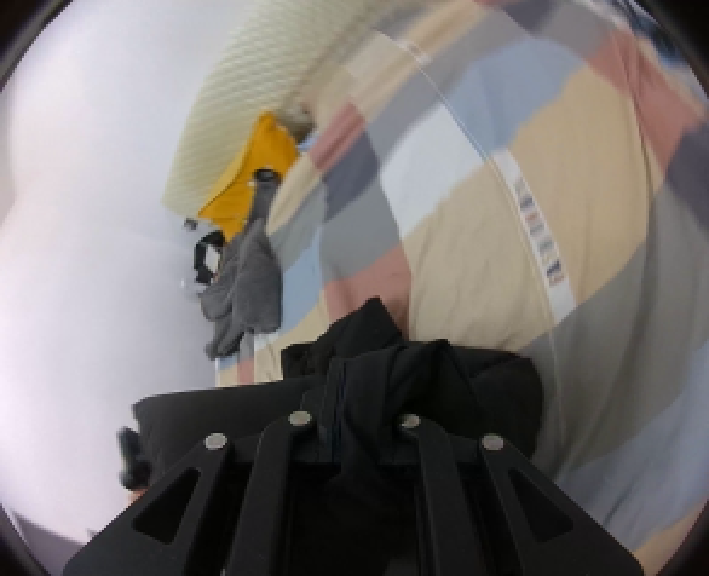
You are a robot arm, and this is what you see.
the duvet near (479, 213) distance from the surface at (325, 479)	33 centimeters
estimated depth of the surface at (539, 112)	23 centimeters
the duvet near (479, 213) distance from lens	30 centimeters
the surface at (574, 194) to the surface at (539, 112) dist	14 centimeters
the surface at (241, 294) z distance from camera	71 centimeters
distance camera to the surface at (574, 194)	20 centimeters
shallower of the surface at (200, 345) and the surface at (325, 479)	the surface at (325, 479)
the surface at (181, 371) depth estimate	133 centimeters
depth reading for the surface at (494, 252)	28 centimeters
